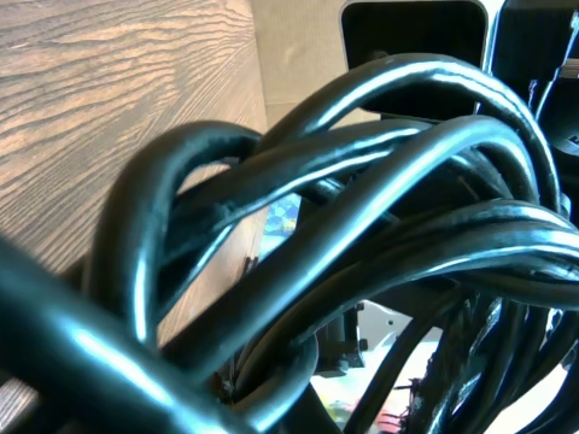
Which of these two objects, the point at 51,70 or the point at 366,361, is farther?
the point at 366,361

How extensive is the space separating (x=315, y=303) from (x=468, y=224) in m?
0.04

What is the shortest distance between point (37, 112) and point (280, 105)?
2.552 feet

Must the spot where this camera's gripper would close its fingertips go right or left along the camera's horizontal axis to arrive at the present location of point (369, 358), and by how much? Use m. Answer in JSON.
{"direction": "right", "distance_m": 0.097}

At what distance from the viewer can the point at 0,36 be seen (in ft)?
0.54

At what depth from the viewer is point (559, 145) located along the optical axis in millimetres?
136

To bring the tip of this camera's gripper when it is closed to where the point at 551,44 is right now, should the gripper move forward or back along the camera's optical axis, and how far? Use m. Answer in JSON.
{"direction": "forward", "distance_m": 0.018}

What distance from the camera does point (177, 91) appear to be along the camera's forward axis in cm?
37.3

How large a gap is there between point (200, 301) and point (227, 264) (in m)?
0.12

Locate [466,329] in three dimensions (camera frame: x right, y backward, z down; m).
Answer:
(0.047, -0.109, 0.030)

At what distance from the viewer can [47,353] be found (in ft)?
0.12

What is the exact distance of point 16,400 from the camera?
6.38 inches

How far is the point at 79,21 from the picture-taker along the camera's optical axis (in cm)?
22.2

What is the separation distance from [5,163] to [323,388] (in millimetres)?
396

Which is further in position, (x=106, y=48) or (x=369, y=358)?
(x=369, y=358)

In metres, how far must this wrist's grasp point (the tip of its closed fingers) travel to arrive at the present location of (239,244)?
0.50

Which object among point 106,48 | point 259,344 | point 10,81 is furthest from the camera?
point 106,48

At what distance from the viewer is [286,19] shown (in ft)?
2.73

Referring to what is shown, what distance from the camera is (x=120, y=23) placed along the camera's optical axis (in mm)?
269

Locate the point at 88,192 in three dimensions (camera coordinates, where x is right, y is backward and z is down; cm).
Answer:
(-11.9, -22.3, -1.5)

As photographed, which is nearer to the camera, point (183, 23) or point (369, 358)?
point (183, 23)

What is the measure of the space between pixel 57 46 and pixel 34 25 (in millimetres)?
17

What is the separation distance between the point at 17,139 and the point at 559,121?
0.707ft

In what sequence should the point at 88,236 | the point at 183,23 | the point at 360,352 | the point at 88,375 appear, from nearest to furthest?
the point at 88,375 < the point at 88,236 < the point at 183,23 < the point at 360,352

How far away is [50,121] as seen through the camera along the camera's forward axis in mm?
193

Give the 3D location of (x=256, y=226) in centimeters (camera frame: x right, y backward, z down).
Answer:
(-6.3, -72.2, 1.7)

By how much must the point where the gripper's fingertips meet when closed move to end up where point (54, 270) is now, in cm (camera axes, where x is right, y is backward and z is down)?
(-11.3, -9.8, -0.6)
